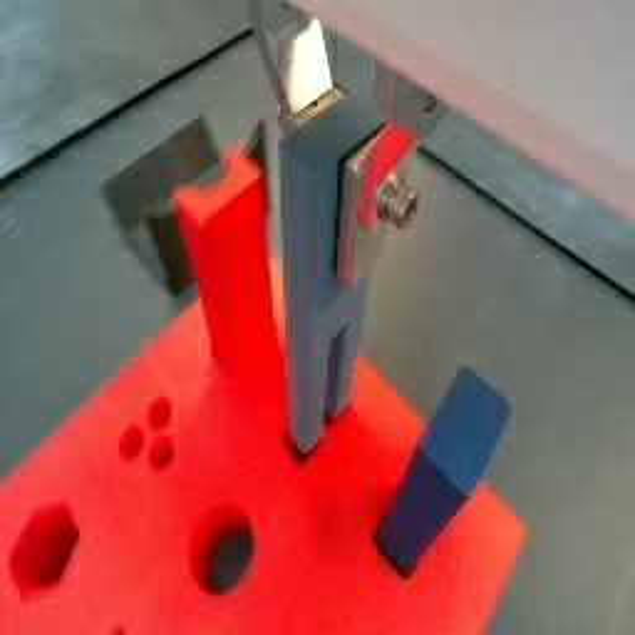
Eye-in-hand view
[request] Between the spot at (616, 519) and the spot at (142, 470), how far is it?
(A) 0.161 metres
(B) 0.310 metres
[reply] B
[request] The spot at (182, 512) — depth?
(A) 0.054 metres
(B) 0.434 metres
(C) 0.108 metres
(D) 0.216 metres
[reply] D
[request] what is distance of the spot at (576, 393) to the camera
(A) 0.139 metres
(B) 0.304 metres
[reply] B
